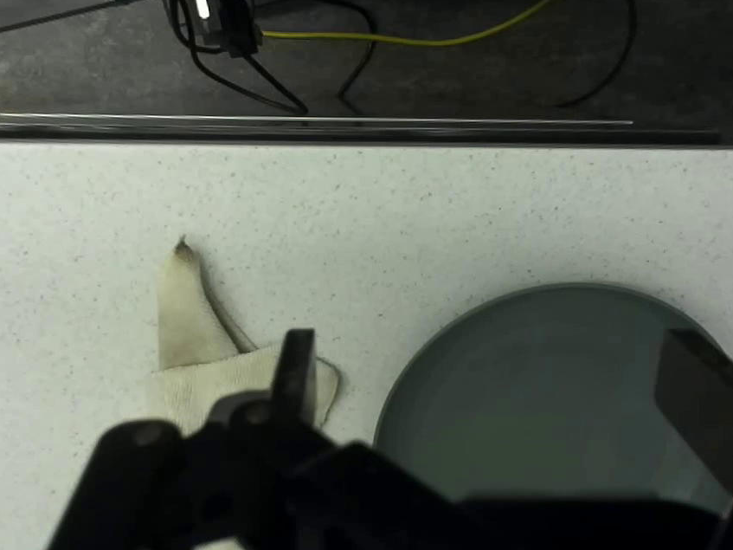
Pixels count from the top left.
- Which of the spot at [269, 475] or the dark floor @ [64, 72] is the shorter distance from the camera?
- the spot at [269, 475]
- What depth does the camera see the spot at [491, 309] at (millimetres)?
- roughly 423 millimeters
- Give the depth of the spot at [634, 3] relative to the camera. I need it in millimetres.
- roughly 1252 millimeters
- Is the distance from the camera to the spot at [722, 55] smaller than the distance from the camera to the spot at [269, 404]? Yes or no?
- no
- Report the depth value at the spot at [301, 278]. I need it in millimetres.
- roughly 417 millimeters
- Is the spot at [346, 14] less than 3000 millimeters away from where the picture was taken? Yes or no?
- yes
